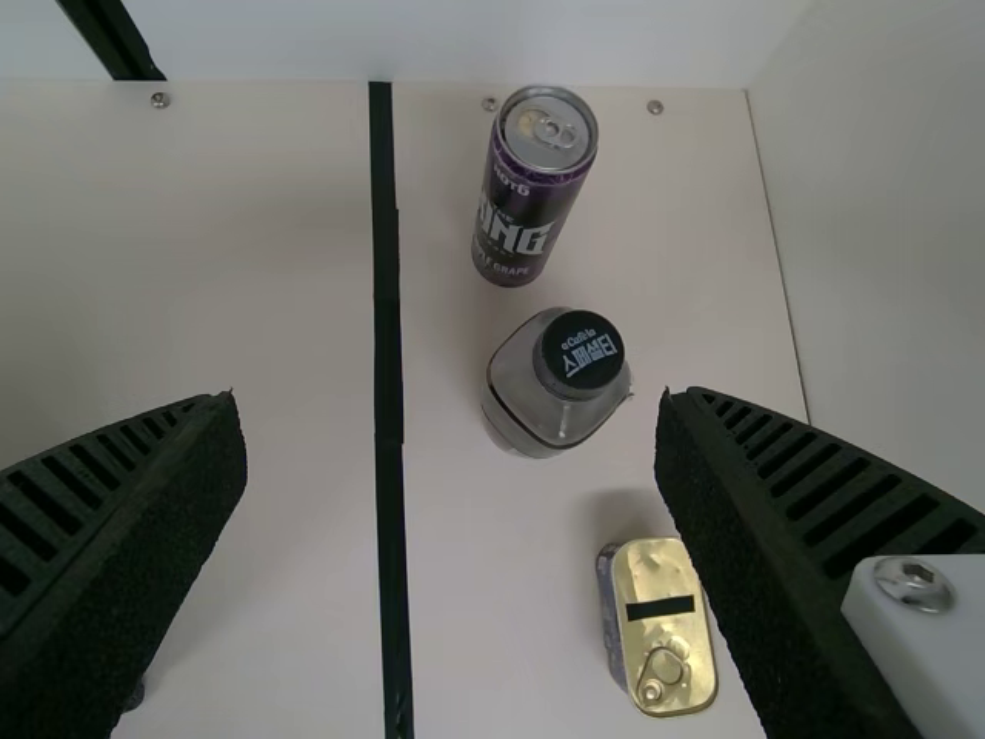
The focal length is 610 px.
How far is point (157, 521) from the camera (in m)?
0.08
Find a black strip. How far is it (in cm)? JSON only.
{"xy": [388, 376], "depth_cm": 42.7}
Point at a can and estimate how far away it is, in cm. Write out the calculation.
Location: (545, 130)
Edge pixels: (486, 178), (577, 195)
Size in the image = sqrt((577 - 486)**2 + (195 - 178)**2) = 93 px
Physical size ~ 5.1 cm
Distance from the camera = focal length * physical size / size in the image = 610 * 5.1 / 93 = 33.5 cm
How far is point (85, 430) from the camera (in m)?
0.40
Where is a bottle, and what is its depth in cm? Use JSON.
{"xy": [559, 377], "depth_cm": 26.8}
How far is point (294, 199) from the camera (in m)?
0.45
